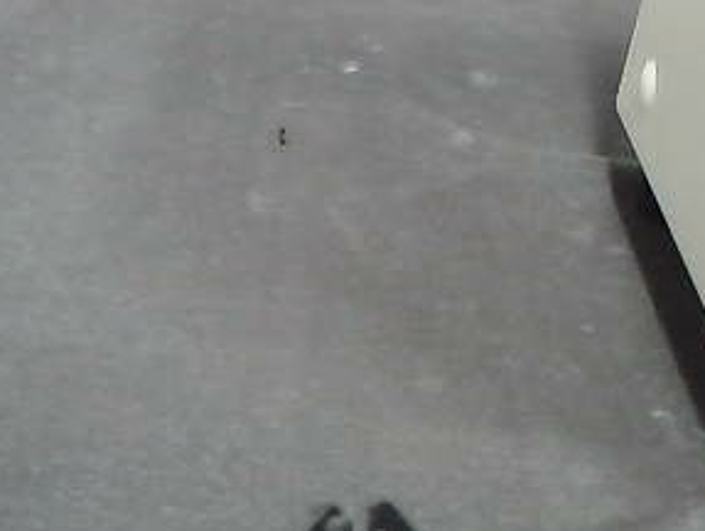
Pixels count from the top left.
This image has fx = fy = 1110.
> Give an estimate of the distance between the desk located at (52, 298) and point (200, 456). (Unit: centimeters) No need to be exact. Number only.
9
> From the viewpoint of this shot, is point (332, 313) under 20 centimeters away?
No.
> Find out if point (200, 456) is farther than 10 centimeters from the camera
Yes.
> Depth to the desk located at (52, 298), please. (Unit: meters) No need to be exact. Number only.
0.36
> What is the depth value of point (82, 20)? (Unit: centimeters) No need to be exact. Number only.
55
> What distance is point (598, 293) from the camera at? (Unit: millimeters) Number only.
387
